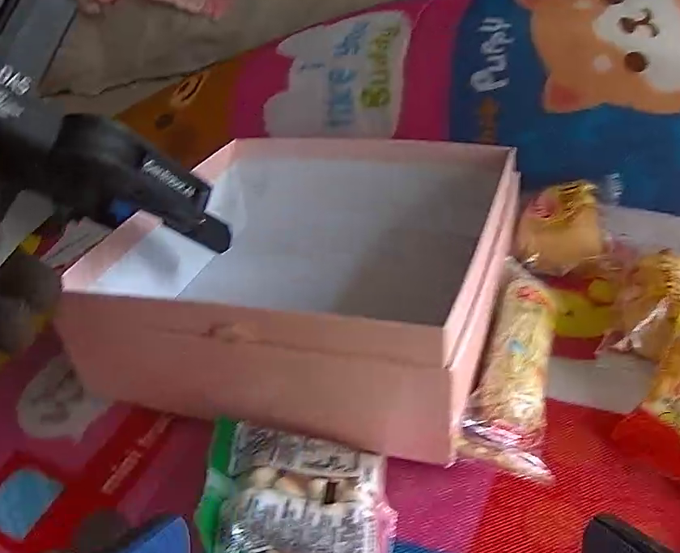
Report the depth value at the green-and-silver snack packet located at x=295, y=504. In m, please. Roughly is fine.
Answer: 0.21 metres
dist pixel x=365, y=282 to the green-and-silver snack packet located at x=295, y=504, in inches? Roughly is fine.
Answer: 7 inches
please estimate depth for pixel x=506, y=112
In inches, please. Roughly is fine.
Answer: 17 inches
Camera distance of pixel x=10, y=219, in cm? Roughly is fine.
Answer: 25 centimetres
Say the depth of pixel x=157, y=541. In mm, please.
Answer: 107 millimetres
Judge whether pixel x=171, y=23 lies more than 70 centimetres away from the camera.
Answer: yep
